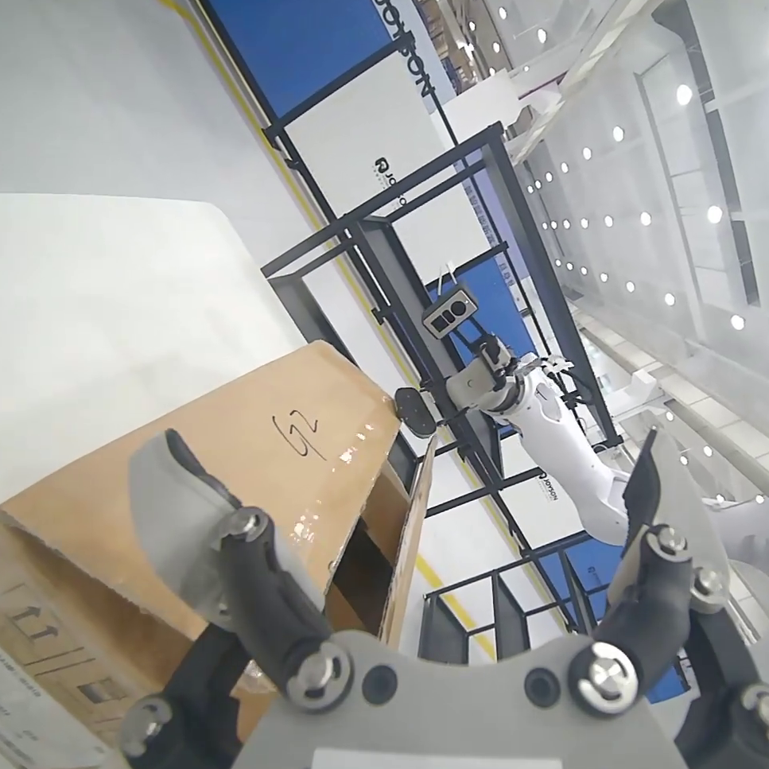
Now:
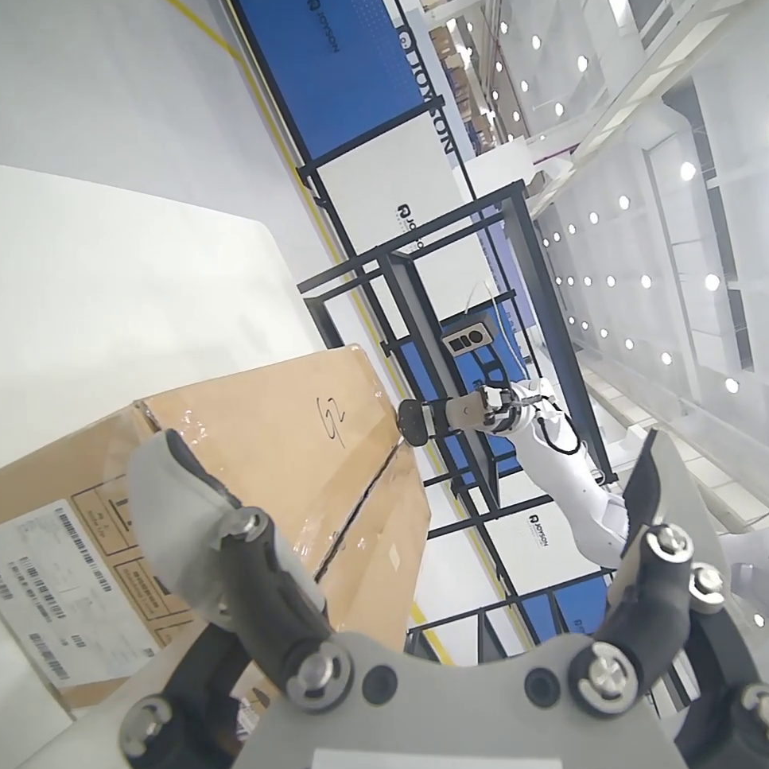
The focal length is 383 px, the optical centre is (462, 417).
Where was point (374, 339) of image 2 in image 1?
[365, 307]
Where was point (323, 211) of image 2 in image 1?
[296, 174]
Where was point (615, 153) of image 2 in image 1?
[604, 80]
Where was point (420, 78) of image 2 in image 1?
[387, 15]
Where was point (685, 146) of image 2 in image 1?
[679, 67]
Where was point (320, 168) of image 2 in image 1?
[287, 127]
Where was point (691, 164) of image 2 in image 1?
[687, 86]
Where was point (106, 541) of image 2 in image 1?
[20, 652]
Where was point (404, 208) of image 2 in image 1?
[381, 162]
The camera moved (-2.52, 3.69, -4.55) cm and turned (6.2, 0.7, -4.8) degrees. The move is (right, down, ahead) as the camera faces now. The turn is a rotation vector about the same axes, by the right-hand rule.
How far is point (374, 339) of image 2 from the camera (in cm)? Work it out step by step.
In image 1: (365, 307)
Lens distortion: small
Corrected for the turn = (365, 307) rotated by (-6.2, -0.7, 4.8) degrees = (370, 343)
Parallax in x = 370 - 374 = -4 px, too small to triangulate
Depth by eye ~ 307.8 cm
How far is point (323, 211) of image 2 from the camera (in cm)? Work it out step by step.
In image 1: (296, 174)
Lens distortion: too large to triangulate
Depth by eye ~ 283.4 cm
